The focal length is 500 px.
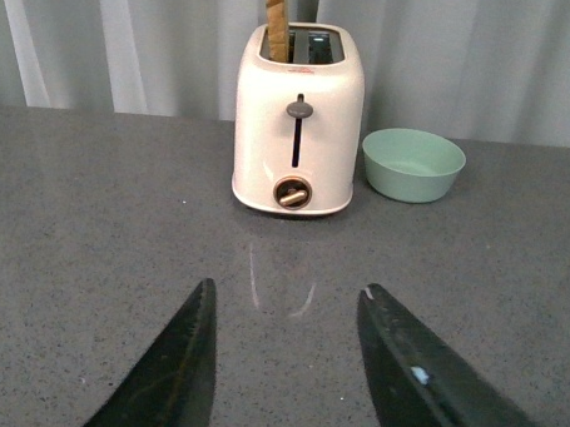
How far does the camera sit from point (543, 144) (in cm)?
76.2

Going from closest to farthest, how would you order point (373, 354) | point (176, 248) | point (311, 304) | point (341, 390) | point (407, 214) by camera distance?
1. point (373, 354)
2. point (341, 390)
3. point (311, 304)
4. point (176, 248)
5. point (407, 214)

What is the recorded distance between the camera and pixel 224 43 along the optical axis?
27.45 inches

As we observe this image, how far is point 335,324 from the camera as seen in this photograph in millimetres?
429

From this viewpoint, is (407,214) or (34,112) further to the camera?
(34,112)

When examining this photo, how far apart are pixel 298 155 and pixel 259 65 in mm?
95

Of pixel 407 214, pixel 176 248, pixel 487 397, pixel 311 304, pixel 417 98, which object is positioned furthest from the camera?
pixel 417 98

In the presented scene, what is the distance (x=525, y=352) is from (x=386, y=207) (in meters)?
0.22

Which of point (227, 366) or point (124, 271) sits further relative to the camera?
point (124, 271)

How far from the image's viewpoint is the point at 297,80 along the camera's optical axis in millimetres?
461

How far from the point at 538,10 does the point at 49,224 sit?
2.149ft

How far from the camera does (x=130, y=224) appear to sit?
527mm

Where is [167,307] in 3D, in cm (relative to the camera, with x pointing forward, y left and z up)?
(43.0, 10.2, -8.1)

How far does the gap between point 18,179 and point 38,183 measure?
0.03 meters

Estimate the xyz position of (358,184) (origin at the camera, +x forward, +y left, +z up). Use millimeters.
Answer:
(629, -90, 36)

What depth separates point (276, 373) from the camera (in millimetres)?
383

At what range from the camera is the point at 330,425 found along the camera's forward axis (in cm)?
35.1

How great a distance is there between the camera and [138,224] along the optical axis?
1.733 feet

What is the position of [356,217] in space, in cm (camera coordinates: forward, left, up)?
(56.6, -7.8, -0.4)

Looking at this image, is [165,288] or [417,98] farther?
[417,98]

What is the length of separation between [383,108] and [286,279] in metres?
0.39

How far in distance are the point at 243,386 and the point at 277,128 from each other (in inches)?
9.27

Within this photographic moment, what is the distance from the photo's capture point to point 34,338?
15.35 inches
